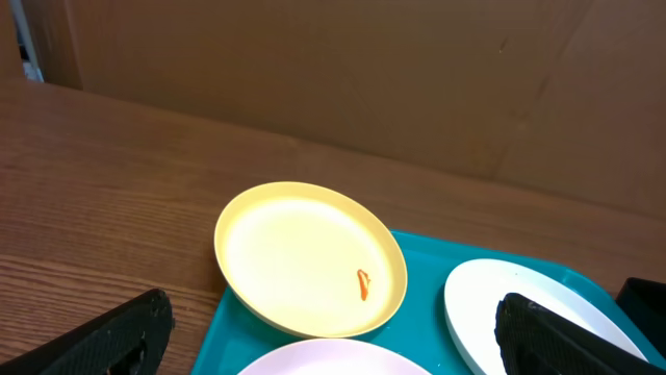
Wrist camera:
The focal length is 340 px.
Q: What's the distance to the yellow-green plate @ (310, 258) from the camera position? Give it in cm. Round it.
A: Roughly 33cm.
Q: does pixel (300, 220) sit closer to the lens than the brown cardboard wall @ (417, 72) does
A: Yes.
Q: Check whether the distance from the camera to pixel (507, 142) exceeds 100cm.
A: No.
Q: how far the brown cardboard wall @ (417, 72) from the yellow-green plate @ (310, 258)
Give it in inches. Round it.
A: My estimate is 14in.
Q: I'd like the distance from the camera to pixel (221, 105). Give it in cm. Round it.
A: Close to 59cm.
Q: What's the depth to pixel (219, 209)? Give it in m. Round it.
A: Estimated at 0.39m.
